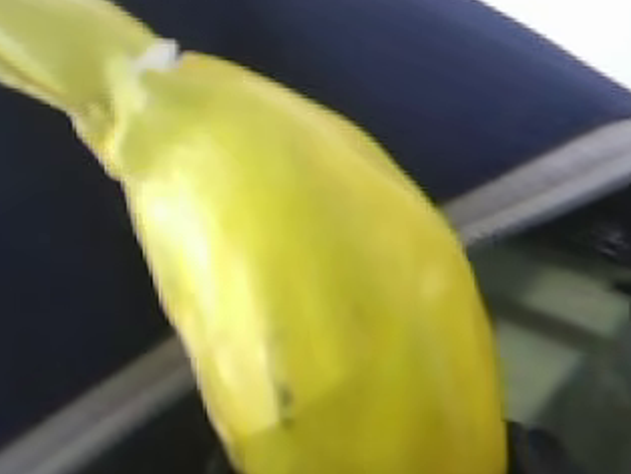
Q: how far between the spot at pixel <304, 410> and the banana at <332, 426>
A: approx 0.003 m
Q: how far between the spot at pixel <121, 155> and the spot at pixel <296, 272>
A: approx 0.021 m
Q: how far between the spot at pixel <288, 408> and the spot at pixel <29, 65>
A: approx 0.044 m
